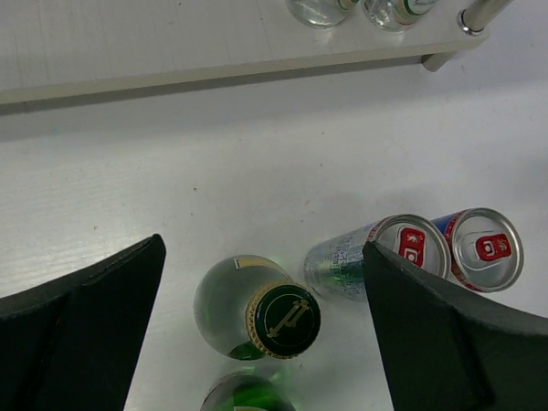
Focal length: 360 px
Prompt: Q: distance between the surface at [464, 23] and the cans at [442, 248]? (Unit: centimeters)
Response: approx. 25.8 cm

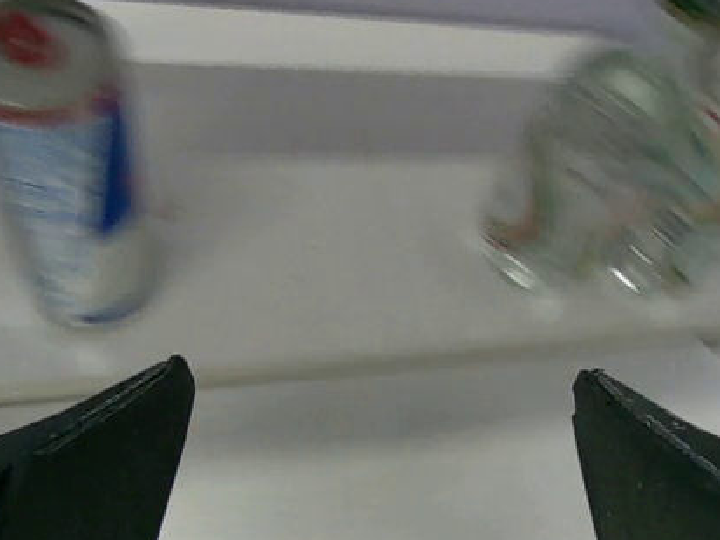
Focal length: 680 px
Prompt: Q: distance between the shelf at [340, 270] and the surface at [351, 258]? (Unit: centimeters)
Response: approx. 1.0 cm

